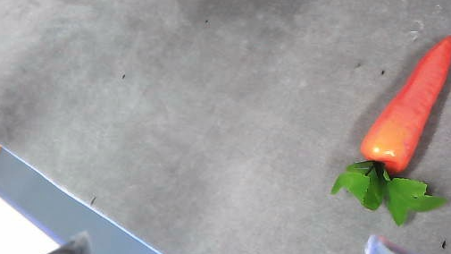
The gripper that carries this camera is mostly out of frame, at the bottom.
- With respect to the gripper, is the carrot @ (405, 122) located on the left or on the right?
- right
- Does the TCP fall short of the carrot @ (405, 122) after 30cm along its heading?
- no
